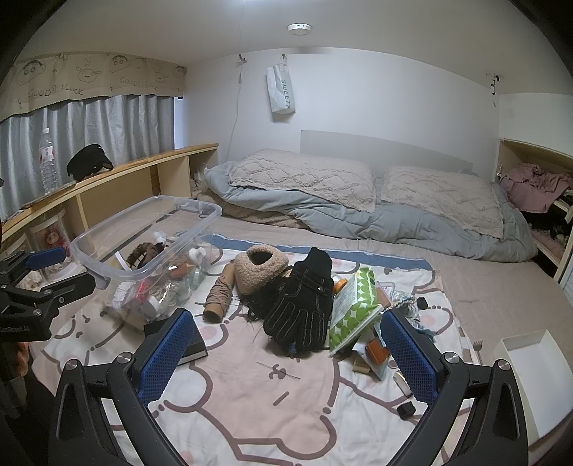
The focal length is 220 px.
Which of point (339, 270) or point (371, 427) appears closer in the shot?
point (371, 427)

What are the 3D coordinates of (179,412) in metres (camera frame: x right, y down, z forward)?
(-0.183, 0.277, 0.259)

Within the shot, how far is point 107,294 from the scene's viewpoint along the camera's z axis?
0.396 meters

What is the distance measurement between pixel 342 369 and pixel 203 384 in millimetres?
260

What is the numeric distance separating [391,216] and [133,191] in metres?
1.303

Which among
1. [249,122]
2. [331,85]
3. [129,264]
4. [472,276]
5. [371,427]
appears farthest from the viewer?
[249,122]

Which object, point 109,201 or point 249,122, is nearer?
point 109,201

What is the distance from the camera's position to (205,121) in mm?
1270

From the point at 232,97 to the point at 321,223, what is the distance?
1035mm

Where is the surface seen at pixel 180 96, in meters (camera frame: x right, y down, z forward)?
(-0.759, -1.057, 1.158)

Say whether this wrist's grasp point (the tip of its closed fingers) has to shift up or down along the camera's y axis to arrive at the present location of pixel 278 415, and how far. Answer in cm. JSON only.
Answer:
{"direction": "down", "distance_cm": 23.6}

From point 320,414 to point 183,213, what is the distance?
64.7 centimetres

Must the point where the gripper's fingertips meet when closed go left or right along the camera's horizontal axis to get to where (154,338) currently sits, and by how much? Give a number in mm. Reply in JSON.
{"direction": "left", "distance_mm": 61}

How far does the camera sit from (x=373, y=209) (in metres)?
0.876

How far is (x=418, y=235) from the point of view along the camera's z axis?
822mm

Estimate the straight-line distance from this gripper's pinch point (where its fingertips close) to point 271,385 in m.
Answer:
0.293

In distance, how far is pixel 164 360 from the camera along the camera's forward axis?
0.075 metres

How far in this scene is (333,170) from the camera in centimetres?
95.0

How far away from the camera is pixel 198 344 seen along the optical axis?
1.194 ft

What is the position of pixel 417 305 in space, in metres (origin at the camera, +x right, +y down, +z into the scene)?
(0.345, 0.157, 0.503)

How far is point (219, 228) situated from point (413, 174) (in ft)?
3.136

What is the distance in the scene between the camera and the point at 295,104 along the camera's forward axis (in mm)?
1129

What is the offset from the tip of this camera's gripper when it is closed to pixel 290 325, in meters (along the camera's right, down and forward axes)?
(0.004, 0.117, 0.283)

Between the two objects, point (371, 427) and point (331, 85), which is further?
point (331, 85)

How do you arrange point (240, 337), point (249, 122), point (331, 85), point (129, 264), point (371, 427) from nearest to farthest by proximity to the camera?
point (371, 427) < point (240, 337) < point (129, 264) < point (331, 85) < point (249, 122)

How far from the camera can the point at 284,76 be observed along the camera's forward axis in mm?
1002

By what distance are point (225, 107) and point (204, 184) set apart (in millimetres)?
575
